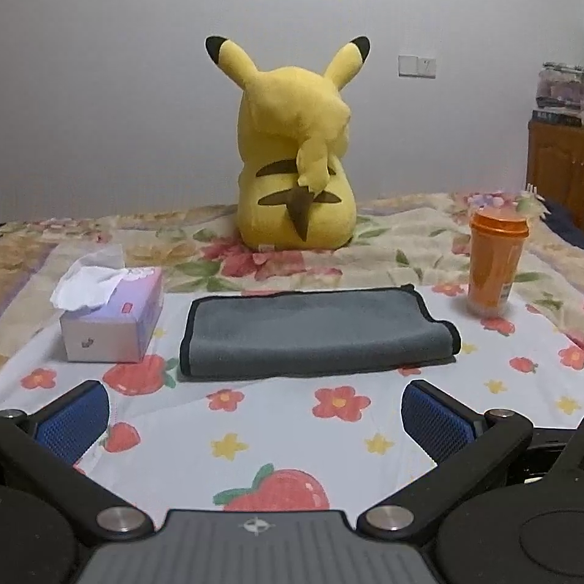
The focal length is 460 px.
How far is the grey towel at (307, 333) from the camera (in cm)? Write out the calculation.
True size ≈ 29.8 cm
Edges: (182, 340), (454, 325)
Size in pixels = √((454 − 182)² + (340 − 325)²) = 272 px
Distance = focal length × true size / size in pixels = 460 × 29.8 / 272 = 50.4 cm
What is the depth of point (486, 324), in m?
0.54
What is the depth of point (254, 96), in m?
0.77
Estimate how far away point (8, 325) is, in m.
0.58
